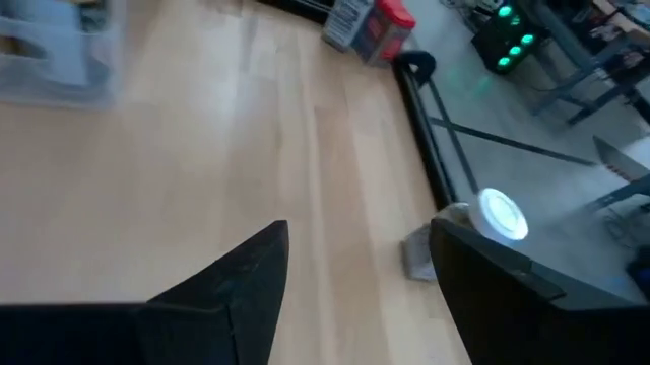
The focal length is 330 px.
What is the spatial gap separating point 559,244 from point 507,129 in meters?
0.939

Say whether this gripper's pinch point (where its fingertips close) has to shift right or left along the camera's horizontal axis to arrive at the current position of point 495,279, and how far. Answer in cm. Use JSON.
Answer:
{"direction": "right", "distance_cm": 2.6}

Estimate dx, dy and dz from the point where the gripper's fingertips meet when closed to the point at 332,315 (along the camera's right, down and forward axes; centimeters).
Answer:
(-0.4, 8.9, 15.8)

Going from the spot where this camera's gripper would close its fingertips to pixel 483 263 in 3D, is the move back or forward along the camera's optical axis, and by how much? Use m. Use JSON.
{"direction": "back", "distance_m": 0.034}

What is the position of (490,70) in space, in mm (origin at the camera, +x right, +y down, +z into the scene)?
(1494, -1017, 2981)

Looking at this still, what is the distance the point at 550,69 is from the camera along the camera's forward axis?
10.433 ft

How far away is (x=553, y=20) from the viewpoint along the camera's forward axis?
284.1 cm

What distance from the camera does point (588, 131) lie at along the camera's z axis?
310.6 centimetres

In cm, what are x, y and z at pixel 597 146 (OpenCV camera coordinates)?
(250.5, -33.3, 301.3)

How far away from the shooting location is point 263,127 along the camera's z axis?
0.351 metres

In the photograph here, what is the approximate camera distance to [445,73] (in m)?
2.562

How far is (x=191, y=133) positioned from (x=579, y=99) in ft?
12.277

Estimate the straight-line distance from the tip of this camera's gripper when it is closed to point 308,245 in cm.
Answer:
19.1

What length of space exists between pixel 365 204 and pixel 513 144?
242.5cm

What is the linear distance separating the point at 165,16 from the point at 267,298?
412mm

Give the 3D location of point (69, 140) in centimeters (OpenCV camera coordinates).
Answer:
(-20.1, -3.3, 25.9)

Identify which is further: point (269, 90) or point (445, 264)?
point (269, 90)

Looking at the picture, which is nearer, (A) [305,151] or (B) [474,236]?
(B) [474,236]

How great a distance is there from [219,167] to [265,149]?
5.3 cm

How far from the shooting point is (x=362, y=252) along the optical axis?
12.33 inches

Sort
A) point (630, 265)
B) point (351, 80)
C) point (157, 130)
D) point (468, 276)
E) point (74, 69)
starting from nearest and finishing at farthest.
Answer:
point (468, 276) → point (74, 69) → point (157, 130) → point (351, 80) → point (630, 265)

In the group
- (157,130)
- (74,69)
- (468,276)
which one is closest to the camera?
(468,276)

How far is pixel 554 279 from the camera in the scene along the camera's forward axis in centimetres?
6.7

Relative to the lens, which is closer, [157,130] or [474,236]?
[474,236]

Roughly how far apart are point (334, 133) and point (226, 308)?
1.119 feet

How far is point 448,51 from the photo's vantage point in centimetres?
284.1

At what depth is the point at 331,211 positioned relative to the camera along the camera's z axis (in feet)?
1.067
